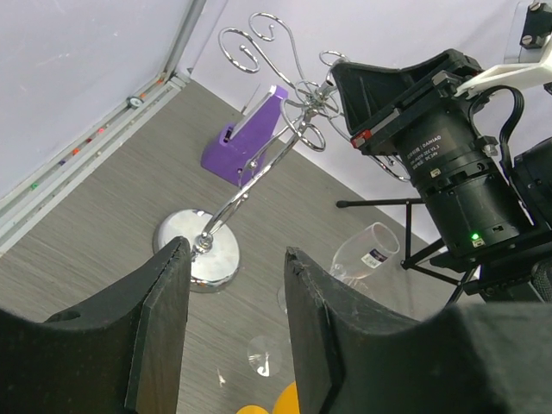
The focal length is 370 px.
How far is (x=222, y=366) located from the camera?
505mm

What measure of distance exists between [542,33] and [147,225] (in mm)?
511

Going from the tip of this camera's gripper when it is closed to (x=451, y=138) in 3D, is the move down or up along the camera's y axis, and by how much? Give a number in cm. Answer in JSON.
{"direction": "up", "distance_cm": 6.9}

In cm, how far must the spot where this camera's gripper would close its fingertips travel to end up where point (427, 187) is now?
19.8

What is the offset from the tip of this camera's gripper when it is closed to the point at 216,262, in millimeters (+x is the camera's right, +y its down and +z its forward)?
(-79, 68, 431)

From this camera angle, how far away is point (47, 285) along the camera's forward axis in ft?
1.43

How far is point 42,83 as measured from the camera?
1.444 feet

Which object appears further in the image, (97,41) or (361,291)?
(361,291)

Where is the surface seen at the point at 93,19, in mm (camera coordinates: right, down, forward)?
(-237, -244, 464)

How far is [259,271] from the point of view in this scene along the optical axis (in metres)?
0.65

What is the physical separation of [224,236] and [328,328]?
555 mm

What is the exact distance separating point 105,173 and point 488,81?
528mm

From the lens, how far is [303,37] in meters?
0.81

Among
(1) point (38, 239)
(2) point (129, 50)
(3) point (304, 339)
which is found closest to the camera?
(3) point (304, 339)

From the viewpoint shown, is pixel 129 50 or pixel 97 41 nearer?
pixel 97 41

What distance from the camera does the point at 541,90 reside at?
78.8 cm

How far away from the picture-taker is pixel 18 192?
20.82 inches

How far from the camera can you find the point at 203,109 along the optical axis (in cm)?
83.8

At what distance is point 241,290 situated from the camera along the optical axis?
599mm

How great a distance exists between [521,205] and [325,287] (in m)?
0.24

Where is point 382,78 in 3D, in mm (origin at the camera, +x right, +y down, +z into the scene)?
(88, -108, 319)

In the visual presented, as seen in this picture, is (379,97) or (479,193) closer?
(479,193)

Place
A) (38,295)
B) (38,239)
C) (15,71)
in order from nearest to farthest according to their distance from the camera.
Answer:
(15,71) < (38,295) < (38,239)

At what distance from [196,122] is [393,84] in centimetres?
56.2

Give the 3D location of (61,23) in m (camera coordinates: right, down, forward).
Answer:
(-0.247, -0.211, 0.407)

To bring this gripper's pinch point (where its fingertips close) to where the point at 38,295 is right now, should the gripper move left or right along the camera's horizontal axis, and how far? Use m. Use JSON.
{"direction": "left", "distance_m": 0.271}

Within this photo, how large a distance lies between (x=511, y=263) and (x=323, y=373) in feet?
0.83
